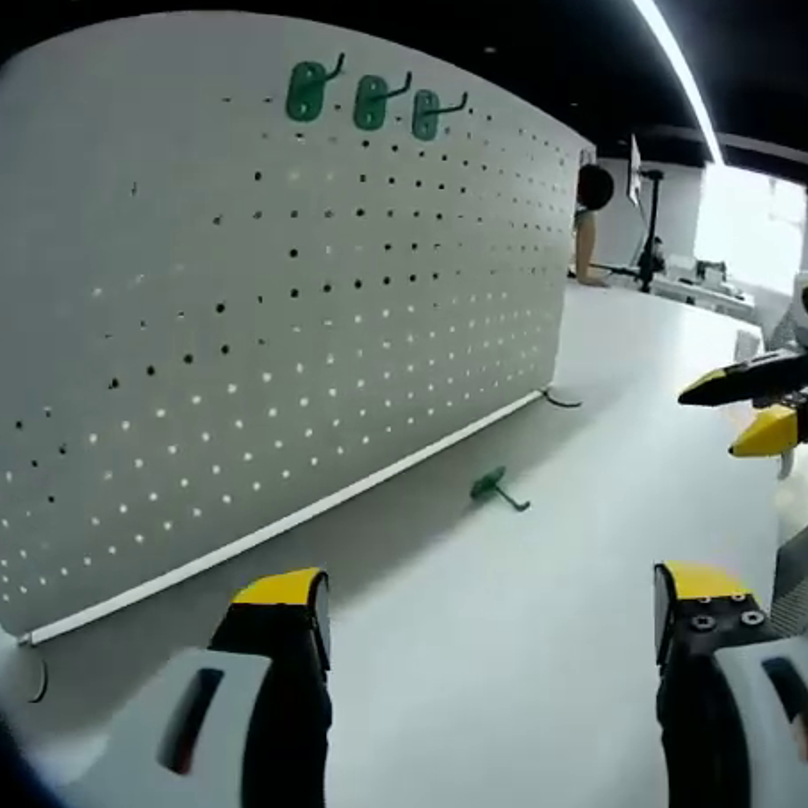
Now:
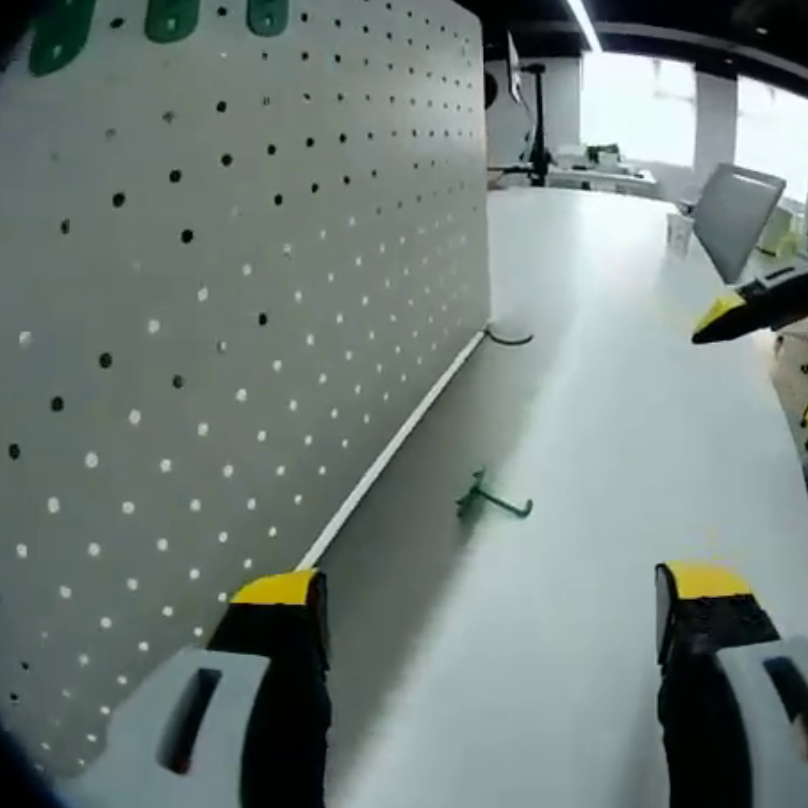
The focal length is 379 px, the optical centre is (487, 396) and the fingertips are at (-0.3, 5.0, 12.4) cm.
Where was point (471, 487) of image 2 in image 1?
[490, 478]
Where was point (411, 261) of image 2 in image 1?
[479, 317]
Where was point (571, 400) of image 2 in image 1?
[593, 450]
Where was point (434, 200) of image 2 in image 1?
[517, 275]
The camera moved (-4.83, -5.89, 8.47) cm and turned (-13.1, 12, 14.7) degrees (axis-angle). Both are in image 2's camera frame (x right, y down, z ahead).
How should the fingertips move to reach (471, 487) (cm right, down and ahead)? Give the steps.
Match in image 1: (490, 478)
Lens distortion: small
Without the rotation = (490, 478) rotated by (13.1, -12, -14.7) degrees = (421, 398)
Disparity in y = 398 - 487 = -89 px
Pixels from centre = 398 - 396 = 2 px
Depth = (focal length · move down - pixels from centre · move ahead) / disparity = (379 · (-5.89) - 2 · 8.47) / (-89) = (-2232.31 - 16.94) / (-89) = -2249.25 / (-89) = 25.3 cm
Right of the camera = (x - centre x) · depth / focal length = (471 - 487) · 25.3 / 379 = -1.1 cm
Down from the camera = (y - centre y) · depth / focal length = (487 - 396) · 25.3 / 379 = 6.1 cm
From the fingertips = (right, down, depth) - fingertips = (-1.1, 6.1, 25.3) - (-0.3, 5.0, 12.4) = (-0.8, 1.1, 12.9) cm
Between the fingers? no
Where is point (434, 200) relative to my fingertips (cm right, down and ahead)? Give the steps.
Match in image 1: (517, 275)
Lens distortion: too large to triangulate
Estimated depth ≈ 27.0 cm
Right of the camera ≈ -4.3 cm
Down from the camera ≈ -15.6 cm
From the fingertips = (right, down, depth) - fingertips = (-4.3, -15.6, 27.0) - (-0.3, 5.0, 12.4) = (-4.0, -20.6, 14.6) cm
Between the fingers? no
